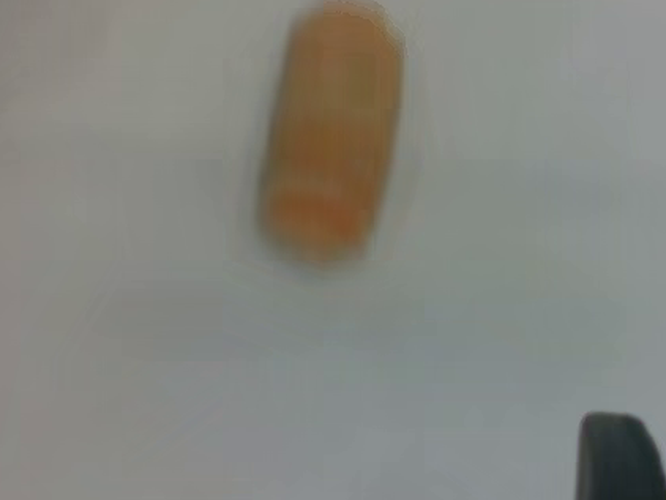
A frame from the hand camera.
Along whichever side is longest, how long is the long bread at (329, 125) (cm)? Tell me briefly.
around 14.3 centimetres

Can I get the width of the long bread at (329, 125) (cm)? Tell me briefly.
6.3 centimetres

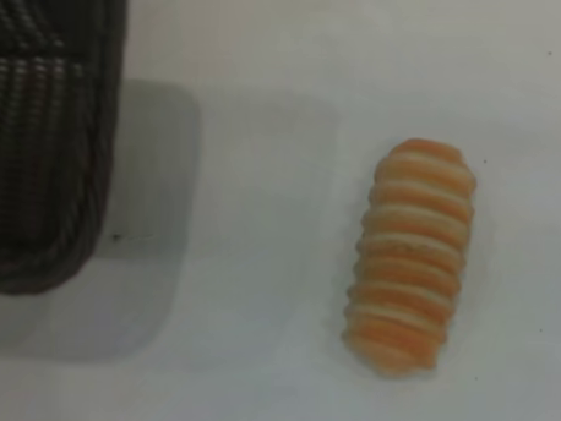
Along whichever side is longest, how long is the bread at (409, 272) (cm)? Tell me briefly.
around 14.5 centimetres

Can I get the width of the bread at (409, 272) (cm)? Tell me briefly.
6.3 centimetres

